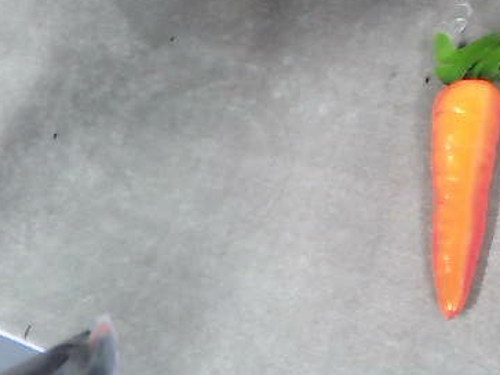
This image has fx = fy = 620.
hand-frame displacement to the carrot at (467, 108):
Right: 7.9 cm / up: 0.2 cm / forward: 24.5 cm.
